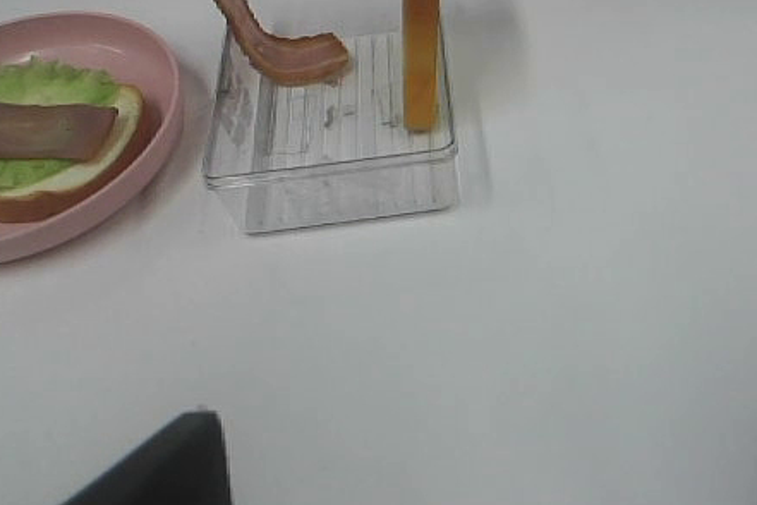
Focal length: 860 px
### Say how far the tool tip is from the bread slice at <38, 200>. [cm]
43.5

